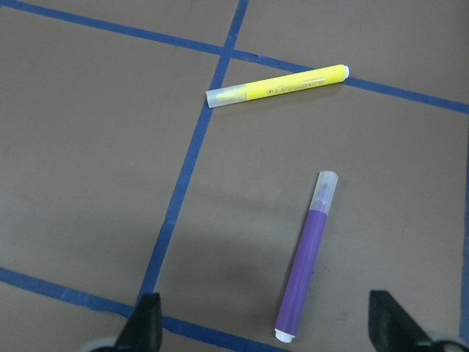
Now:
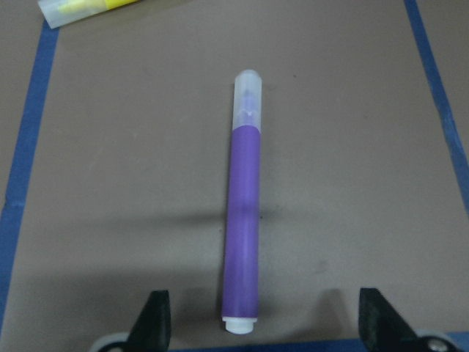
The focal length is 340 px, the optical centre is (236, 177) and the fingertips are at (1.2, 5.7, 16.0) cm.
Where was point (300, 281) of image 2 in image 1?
[328, 322]
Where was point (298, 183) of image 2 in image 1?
[344, 256]
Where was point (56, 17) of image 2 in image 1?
[213, 102]
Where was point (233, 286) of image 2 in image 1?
[285, 310]
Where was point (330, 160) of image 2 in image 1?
[370, 245]
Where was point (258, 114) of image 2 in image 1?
[329, 204]
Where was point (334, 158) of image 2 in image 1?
[373, 245]
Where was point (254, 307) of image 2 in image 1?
[295, 329]
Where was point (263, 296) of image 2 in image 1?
[302, 324]
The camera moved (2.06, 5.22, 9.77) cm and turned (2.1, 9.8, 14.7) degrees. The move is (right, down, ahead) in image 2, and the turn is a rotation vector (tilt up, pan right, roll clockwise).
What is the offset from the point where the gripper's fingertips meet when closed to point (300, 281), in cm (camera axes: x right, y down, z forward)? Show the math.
Match in image 1: (328, 322)
Lens distortion: small
Corrected for the turn = (328, 322) rotated by (-2.1, -9.8, -14.7) degrees = (303, 310)
Parallax in y = 310 − 281 = 29 px
Pixels from centre = 310 − 177 = 133 px
Depth = (focal length × move down − pixels from centre × move ahead) ÷ parallax = (340 × 5.22 − 133 × 9.77) ÷ 29 = (1774.8 − 1299.41) ÷ 29 = 475.39 ÷ 29 = 16.4 cm
Right of the camera = (x − centre x) × depth ÷ focal length = (300 − 236) × 16.4 ÷ 340 = 3.1 cm
Down from the camera = (y − centre y) × depth ÷ focal length = (281 − 177) × 16.4 ÷ 340 = 5.0 cm
From the fingertips = (right, down, depth) − fingertips = (3.1, 5.0, 16.4) − (1.2, 5.7, 16.0) = (1.9, -0.7, 0.4) cm
Would the fingertips close on that exact spot? yes
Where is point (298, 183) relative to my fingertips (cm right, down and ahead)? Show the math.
Match in image 1: (344, 256)
Lens distortion: small
Corrected for the turn = (344, 256) rotated by (-2.1, -9.8, -14.7) degrees = (301, 244)
Parallax in y = 244 − 183 = 61 px
Pixels from centre = 244 − 177 = 67 px
Depth = (focal length × move down − pixels from centre × move ahead) ÷ parallax = (340 × 5.22 − 67 × 9.77) ÷ 61 = (1774.8 − 654.59) ÷ 61 = 1120.21 ÷ 61 = 18.4 cm
Right of the camera = (x − centre x) × depth ÷ focal length = (298 − 236) × 18.4 ÷ 340 = 3.4 cm
Down from the camera = (y − centre y) × depth ÷ focal length = (183 − 177) × 18.4 ÷ 340 = 0.3 cm
From the fingertips = (right, down, depth) − fingertips = (3.4, 0.3, 18.4) − (1.2, 5.7, 16.0) = (2.2, -5.4, 2.4) cm
Would the fingertips close on that exact spot? no
